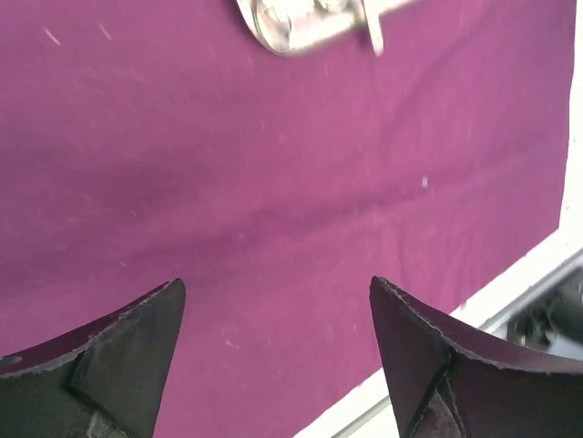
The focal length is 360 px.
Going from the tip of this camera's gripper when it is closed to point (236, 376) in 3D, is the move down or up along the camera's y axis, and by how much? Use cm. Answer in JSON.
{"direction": "down", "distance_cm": 9.7}

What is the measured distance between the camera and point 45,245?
0.190 m

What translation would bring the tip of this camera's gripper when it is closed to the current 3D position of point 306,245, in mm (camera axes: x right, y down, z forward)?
(15, -6, 132)

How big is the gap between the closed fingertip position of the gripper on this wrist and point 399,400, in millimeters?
64

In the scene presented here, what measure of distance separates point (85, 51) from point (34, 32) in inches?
0.81

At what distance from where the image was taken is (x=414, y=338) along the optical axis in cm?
9.5

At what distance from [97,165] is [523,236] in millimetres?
482

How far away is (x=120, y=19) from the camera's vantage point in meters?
0.181

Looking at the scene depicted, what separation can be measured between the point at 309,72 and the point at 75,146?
0.151 metres

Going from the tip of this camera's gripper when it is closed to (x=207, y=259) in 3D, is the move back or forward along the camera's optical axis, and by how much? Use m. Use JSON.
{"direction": "forward", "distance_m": 0.092}

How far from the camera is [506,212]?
416 mm

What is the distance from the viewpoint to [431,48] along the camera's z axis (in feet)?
0.954

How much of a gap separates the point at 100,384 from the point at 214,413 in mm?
230

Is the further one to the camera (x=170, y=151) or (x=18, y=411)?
(x=170, y=151)

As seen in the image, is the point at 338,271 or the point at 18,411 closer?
the point at 18,411

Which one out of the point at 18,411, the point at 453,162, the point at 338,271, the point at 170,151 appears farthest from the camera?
the point at 453,162

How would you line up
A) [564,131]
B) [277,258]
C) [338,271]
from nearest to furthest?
[277,258] → [338,271] → [564,131]

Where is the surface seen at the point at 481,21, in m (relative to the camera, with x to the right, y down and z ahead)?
(0.164, -0.178, 0.313)

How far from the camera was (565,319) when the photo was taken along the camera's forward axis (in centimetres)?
50.5

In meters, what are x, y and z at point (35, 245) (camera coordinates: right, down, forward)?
(-0.140, 0.013, 0.188)

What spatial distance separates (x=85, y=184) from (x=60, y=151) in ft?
0.066

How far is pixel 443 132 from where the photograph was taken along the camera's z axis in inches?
12.77

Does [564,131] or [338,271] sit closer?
[338,271]

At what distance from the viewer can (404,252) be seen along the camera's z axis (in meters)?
0.343

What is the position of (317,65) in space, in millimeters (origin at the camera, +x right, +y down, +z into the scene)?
(14, -107, 243)

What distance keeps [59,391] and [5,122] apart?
0.161 m

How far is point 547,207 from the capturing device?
468 millimetres
